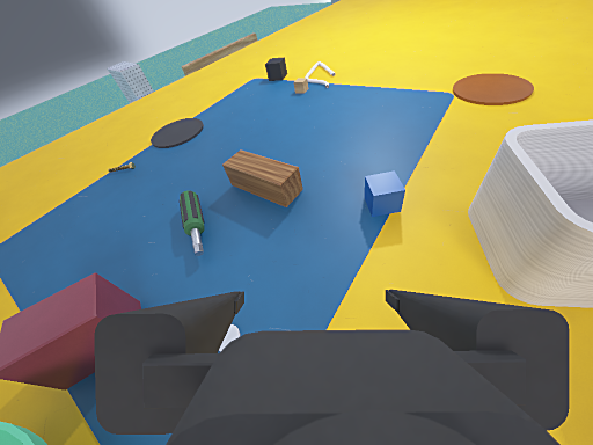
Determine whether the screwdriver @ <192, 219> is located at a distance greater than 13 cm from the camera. Yep.
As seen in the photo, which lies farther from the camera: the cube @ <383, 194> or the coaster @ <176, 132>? The farther one is the coaster.
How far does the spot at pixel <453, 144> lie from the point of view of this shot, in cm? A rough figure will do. The depth is 31 cm.
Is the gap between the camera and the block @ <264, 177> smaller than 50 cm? Yep.
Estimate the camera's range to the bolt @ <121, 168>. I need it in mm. Looks like 396 mm.
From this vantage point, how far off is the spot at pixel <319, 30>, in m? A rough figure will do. 0.77 m, roughly.
